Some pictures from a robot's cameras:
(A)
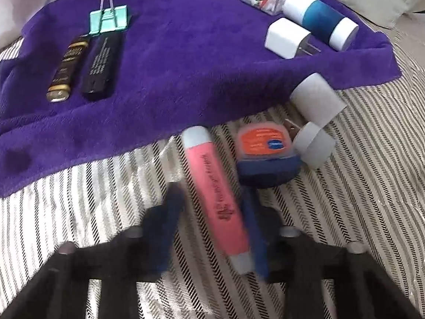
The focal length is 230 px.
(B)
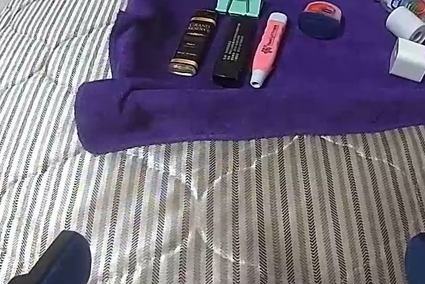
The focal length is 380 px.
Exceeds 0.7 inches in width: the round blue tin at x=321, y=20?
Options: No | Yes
Yes
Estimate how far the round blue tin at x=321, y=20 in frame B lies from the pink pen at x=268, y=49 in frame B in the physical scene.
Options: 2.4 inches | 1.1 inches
2.4 inches
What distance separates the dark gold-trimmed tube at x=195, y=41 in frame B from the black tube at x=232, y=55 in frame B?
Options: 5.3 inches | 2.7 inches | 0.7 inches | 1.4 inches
1.4 inches
